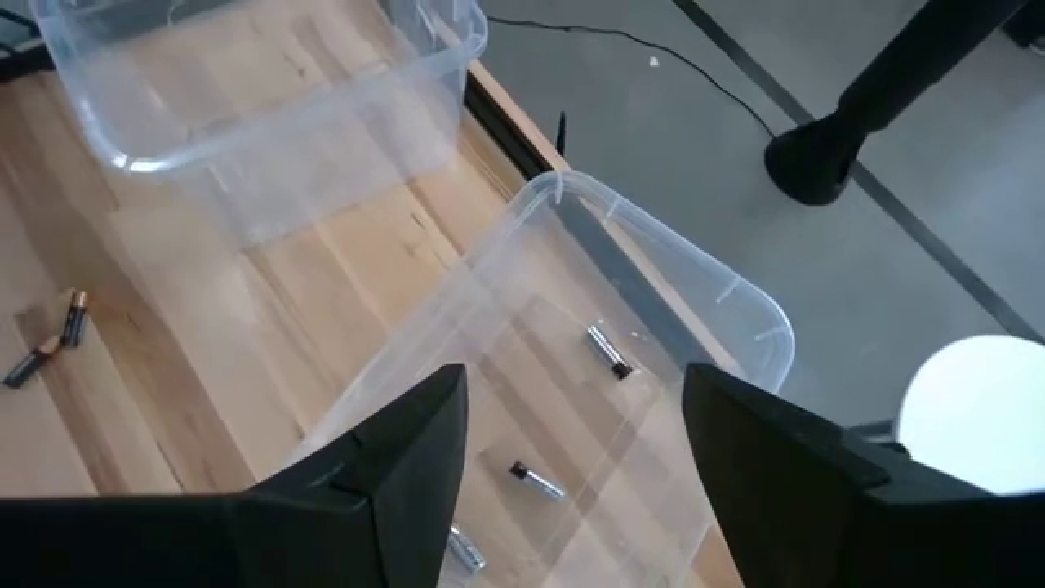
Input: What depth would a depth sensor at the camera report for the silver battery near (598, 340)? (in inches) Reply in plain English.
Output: It's 17.6 inches away.
